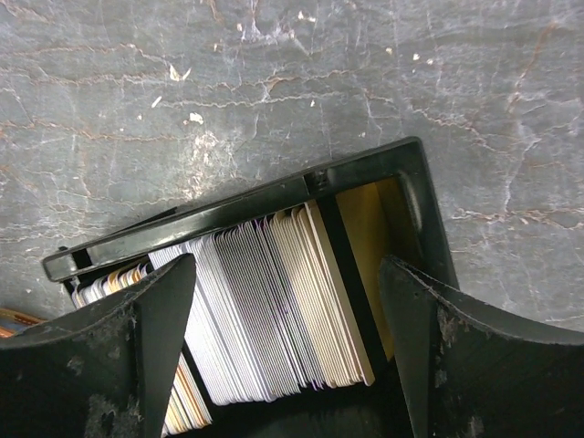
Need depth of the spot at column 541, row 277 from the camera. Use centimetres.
19.3 centimetres
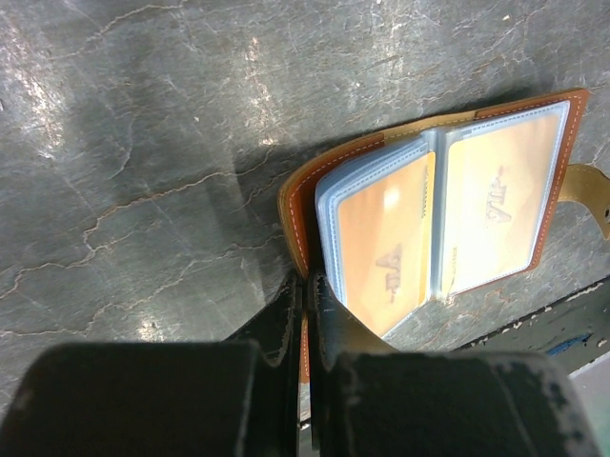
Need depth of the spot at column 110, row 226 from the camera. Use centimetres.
12.1 centimetres
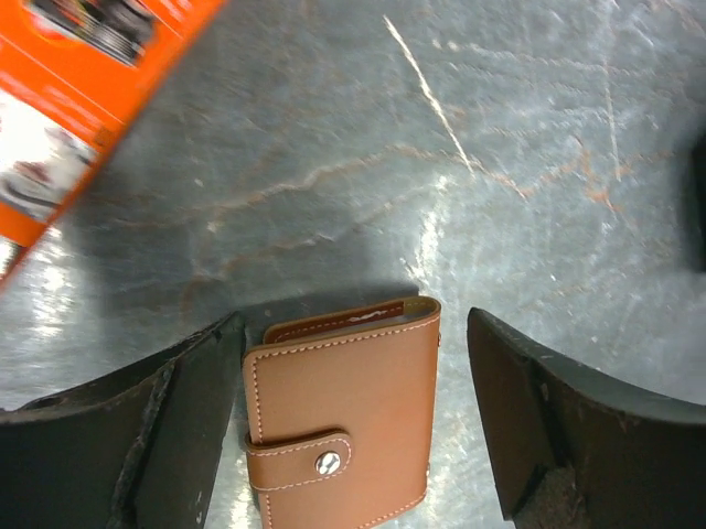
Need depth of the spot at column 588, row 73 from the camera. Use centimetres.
18.1 centimetres
